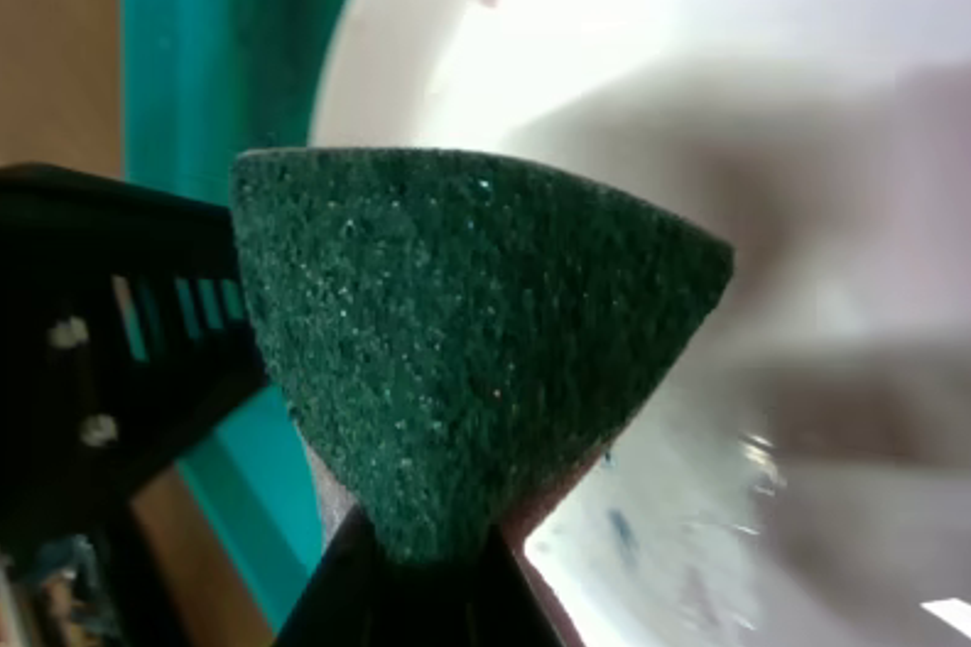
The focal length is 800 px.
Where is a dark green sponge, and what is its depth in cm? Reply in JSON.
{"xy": [481, 297], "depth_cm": 7.9}
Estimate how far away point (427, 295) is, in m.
0.079
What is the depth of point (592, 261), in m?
0.080
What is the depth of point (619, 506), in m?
0.137
